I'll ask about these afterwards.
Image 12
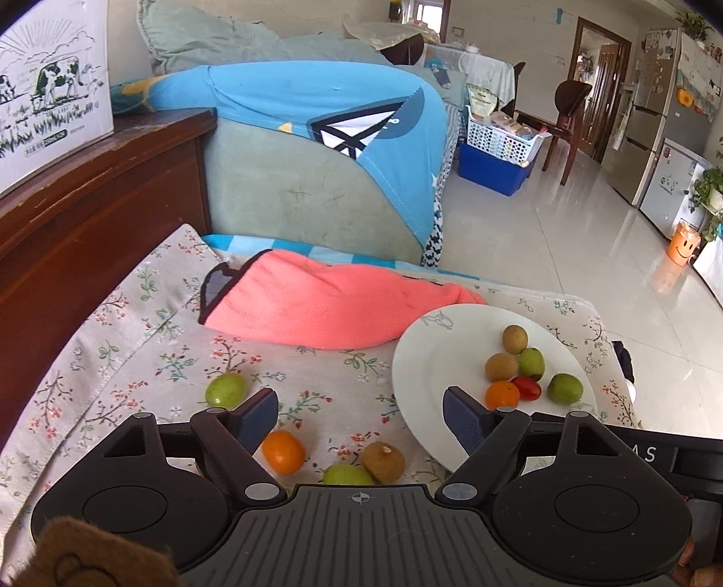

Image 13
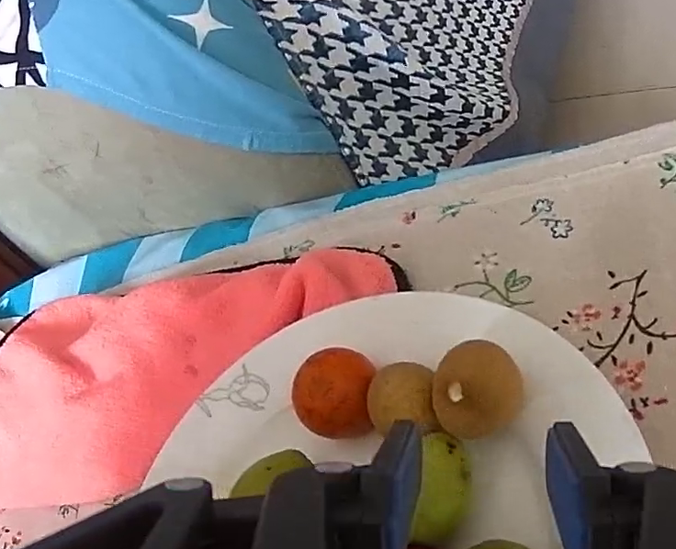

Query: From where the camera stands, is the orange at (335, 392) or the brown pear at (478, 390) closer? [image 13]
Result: The brown pear
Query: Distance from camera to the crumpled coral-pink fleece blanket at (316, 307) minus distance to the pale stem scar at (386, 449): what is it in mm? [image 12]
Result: 100 mm
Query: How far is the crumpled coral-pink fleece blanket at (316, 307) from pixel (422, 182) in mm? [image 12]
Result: 200 mm
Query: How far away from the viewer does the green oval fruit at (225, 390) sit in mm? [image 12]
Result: 240 mm
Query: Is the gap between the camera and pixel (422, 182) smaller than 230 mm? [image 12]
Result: No
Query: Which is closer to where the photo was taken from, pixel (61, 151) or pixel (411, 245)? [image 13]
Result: Pixel (411, 245)
